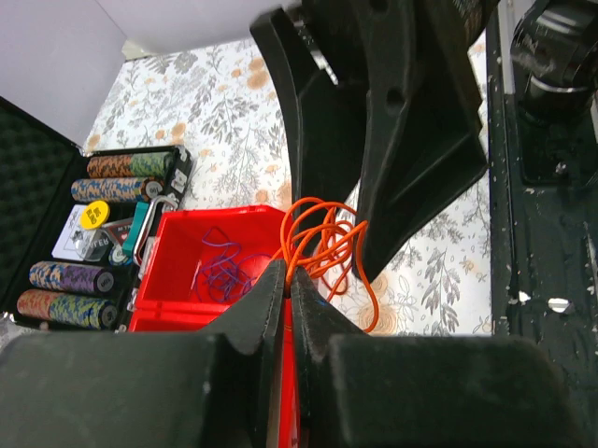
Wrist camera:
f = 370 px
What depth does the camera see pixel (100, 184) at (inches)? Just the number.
22.2
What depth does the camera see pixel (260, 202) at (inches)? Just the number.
19.8
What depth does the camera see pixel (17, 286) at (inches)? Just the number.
21.1
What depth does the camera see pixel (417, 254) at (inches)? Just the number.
15.7
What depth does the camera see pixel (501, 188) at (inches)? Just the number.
15.8
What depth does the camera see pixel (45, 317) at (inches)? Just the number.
19.4
